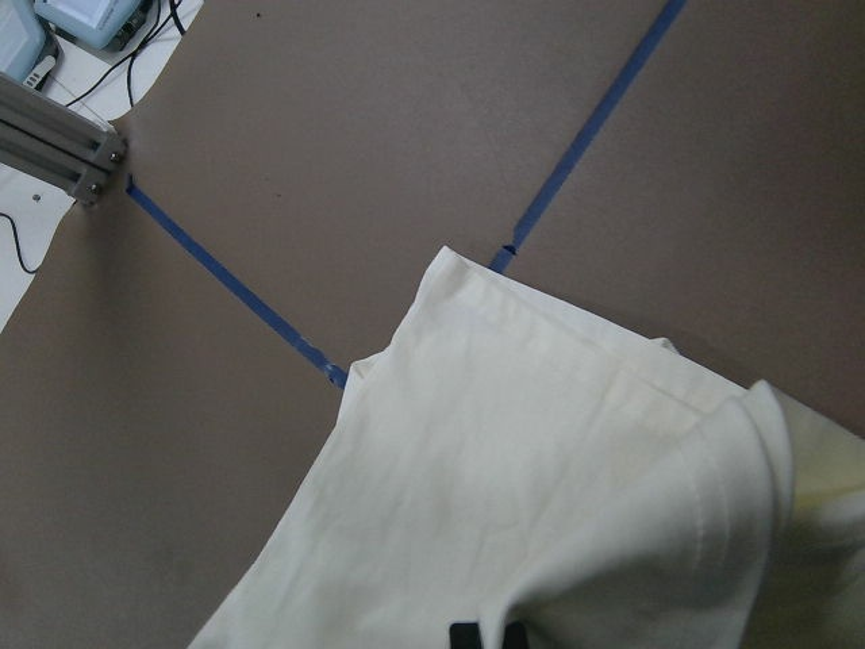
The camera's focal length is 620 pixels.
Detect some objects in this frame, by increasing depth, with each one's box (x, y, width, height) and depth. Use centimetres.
- gray metal bar: [0, 74, 126, 127], 51.0 cm
- light blue plastic case: [0, 0, 46, 82], 87.6 cm

